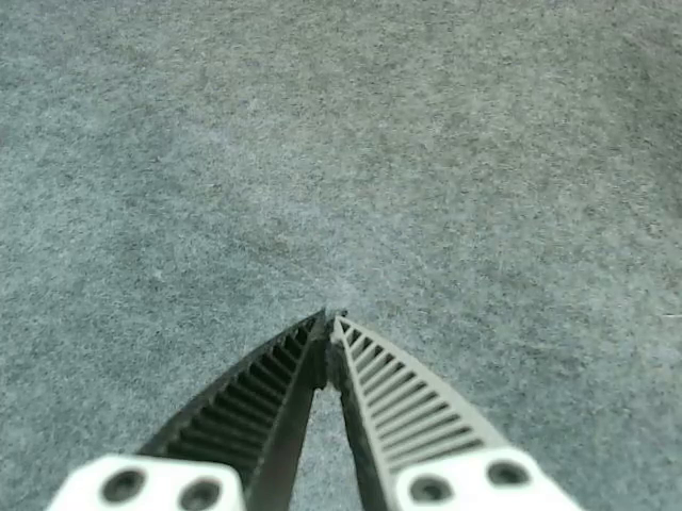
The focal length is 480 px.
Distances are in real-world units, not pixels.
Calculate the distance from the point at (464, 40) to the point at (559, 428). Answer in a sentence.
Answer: The segment joining the point at (464, 40) and the point at (559, 428) has a length of 22.1 cm.
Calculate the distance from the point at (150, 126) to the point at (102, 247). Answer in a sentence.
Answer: The segment joining the point at (150, 126) and the point at (102, 247) has a length of 7.5 cm.
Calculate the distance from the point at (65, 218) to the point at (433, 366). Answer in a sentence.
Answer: The segment joining the point at (65, 218) and the point at (433, 366) has a length of 18.9 cm.
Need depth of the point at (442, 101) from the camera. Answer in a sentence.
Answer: The point at (442, 101) sits 26.8 cm from the camera.
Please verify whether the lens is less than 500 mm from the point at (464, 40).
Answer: yes
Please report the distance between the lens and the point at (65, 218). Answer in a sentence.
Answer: Relative to the camera, the point at (65, 218) sits at a depth of 23.7 cm.
